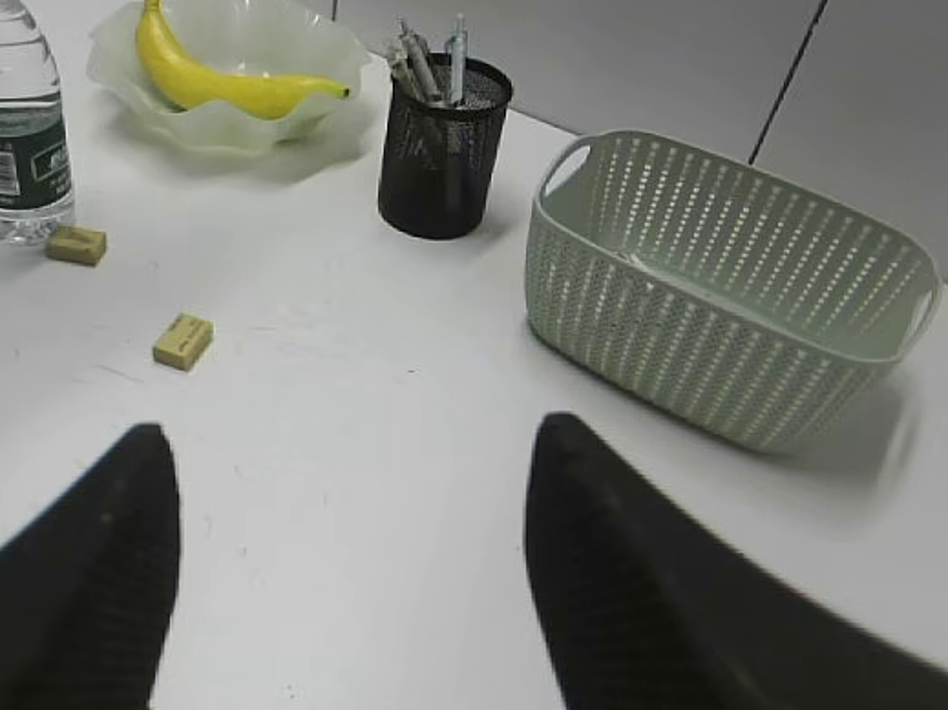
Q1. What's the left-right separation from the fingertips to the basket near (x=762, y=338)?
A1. Probably 20.2 centimeters to the right.

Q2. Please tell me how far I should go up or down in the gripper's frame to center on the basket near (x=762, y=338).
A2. You'd move 12.6 centimeters down.

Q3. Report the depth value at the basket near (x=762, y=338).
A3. That's 44.0 centimeters.

